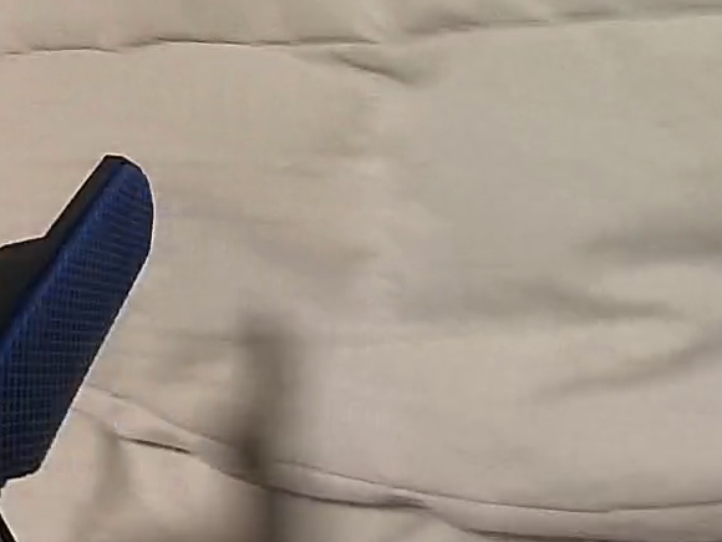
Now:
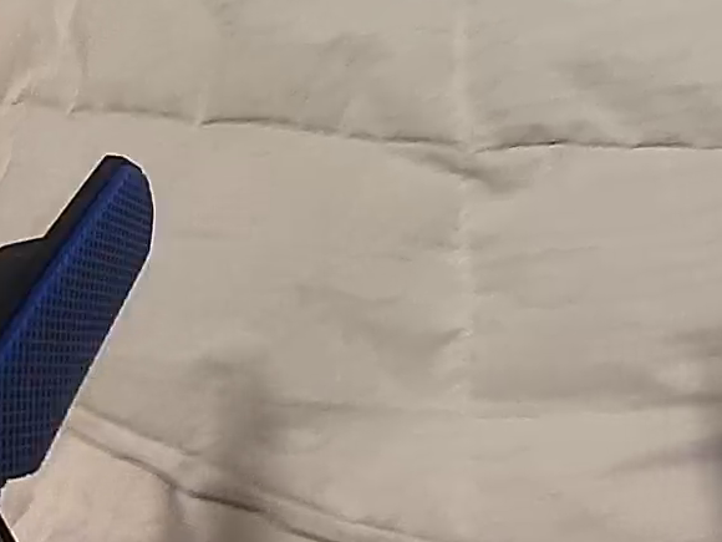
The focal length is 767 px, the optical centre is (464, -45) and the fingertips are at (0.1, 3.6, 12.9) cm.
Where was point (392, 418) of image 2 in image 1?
[310, 345]
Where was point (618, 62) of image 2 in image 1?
out of view
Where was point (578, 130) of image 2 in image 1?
[491, 11]
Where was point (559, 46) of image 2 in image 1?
out of view
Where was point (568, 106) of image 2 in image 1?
out of view
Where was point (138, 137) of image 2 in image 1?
[60, 72]
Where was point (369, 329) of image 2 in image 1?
[279, 249]
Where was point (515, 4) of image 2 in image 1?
out of view
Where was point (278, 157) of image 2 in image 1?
[185, 74]
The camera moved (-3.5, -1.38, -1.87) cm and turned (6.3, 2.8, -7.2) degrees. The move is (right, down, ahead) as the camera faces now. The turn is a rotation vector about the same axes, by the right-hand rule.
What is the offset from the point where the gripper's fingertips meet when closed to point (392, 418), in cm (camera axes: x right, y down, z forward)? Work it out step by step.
Same point in image 1: (310, 345)
Lens distortion: significant, but it mostly cancels in the depth
With the camera's turn undone = (310, 345) rotated by (-6.3, -2.8, 7.2) degrees = (202, 437)
Disparity in x = 202 - 392 = -190 px
Pixels from centre = 202 - 464 = -262 px
Depth = (focal length × move right - pixels from centre × move ahead) / disparity = (767 × (-3.5) - (-262) × (-1.87)) / (-190) = (-2684.5 - 489.94) / (-190) = -3174.44 / (-190) = 16.7 cm
Right of the camera ≈ -1.8 cm
Down from the camera ≈ 11.7 cm
From the fingertips = (right, down, depth) - fingertips = (-1.8, 11.7, 16.7) - (0.1, 3.6, 12.9) = (-1.9, 8.1, 3.8) cm
Between the fingers? no
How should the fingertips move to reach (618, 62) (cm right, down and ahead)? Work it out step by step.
Same point in image 1: out of view, so can't triangulate
Depth ≈ 20.9 cm
Right of the camera = (x - centre x) × depth / focal length = (618 - 464) × 20.9 / 767 = 4.2 cm
Down from the camera = (y - centre y) × depth / focal length = (62 - (-45)) × 20.9 / 767 = 2.9 cm
From the fingertips = (right, down, depth) - fingertips = (4.2, 2.9, 20.9) - (0.1, 3.6, 12.9) = (4.1, -0.7, 8.0) cm
Between the fingers? no
